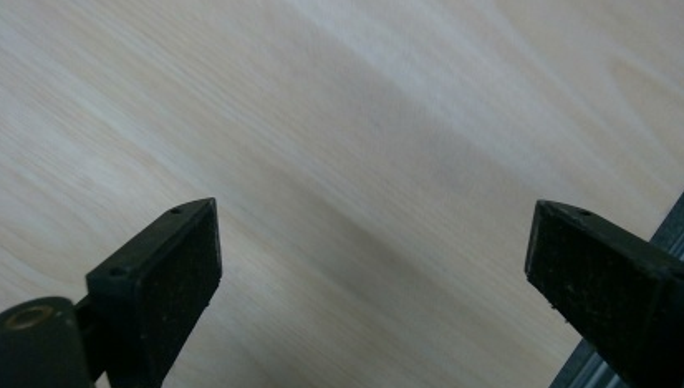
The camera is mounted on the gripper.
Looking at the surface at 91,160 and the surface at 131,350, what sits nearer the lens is the surface at 131,350.
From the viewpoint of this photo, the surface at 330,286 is 14.4 cm away.
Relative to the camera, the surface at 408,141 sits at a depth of 14.6 cm.
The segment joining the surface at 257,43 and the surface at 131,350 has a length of 11.8 cm.
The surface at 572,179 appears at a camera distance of 15.0 cm.
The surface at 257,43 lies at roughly 14.2 cm from the camera.
